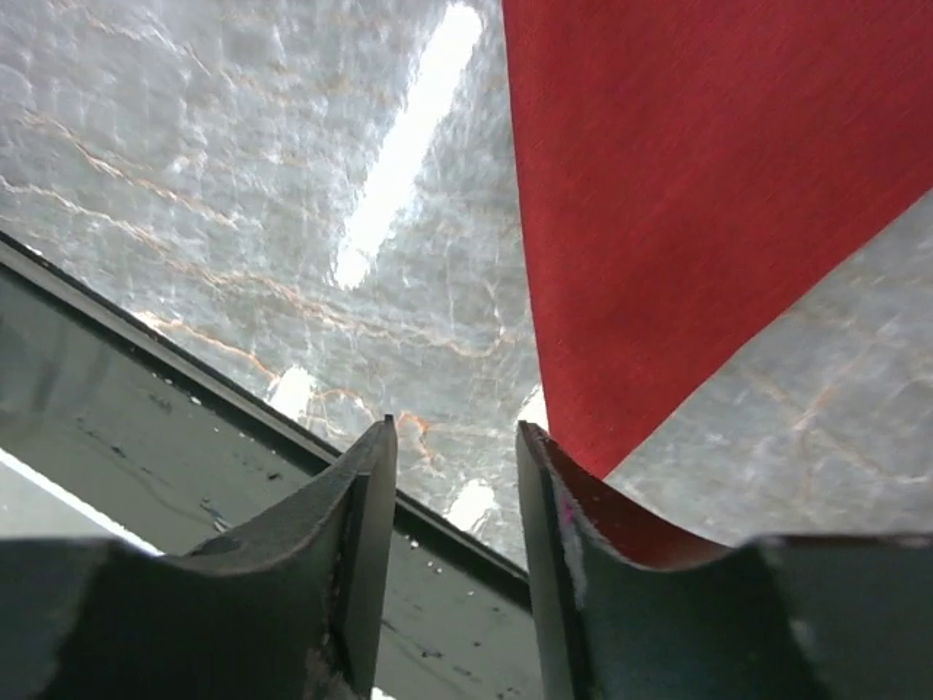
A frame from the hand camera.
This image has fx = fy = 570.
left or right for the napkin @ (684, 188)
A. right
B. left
A

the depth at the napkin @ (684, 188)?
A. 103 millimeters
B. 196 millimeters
B

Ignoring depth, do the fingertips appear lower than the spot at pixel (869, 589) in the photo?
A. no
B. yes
A

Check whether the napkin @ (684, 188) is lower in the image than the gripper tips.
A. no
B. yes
A

